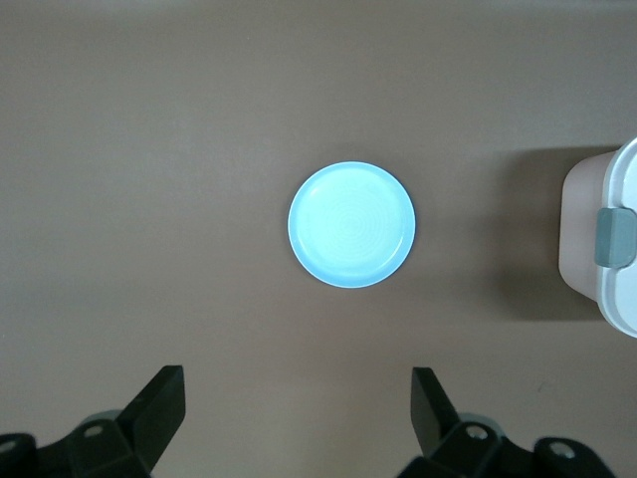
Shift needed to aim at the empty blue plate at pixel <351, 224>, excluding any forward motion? Right by 5.5 cm, then up by 5.3 cm
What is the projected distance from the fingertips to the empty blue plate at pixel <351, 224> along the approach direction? 42.4 cm
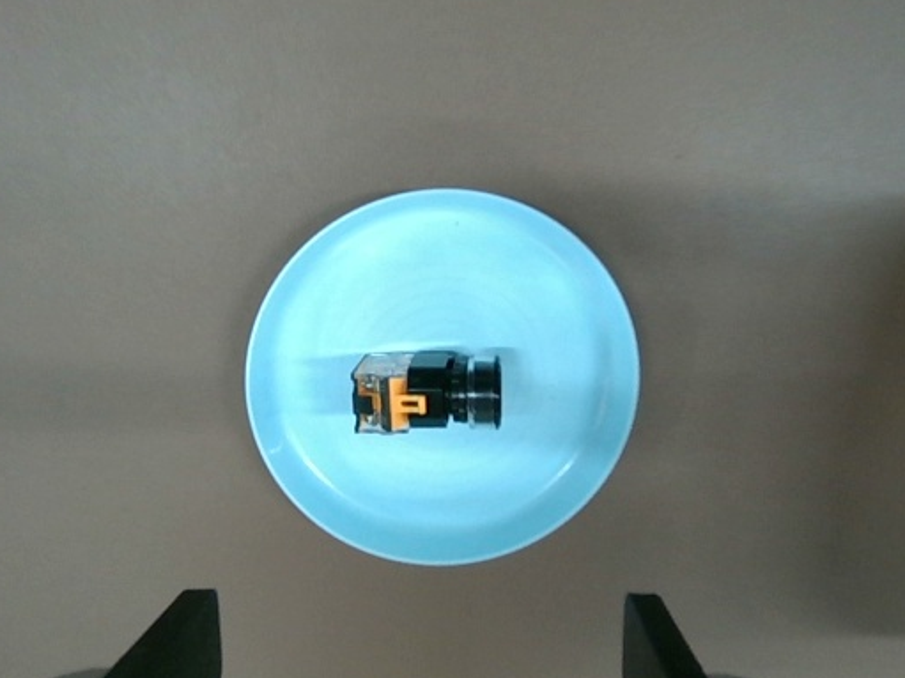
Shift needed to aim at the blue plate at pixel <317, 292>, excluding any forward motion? Left by 5.9 cm, then up by 8.4 cm
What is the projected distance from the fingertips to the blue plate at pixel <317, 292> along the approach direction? 16.6 cm
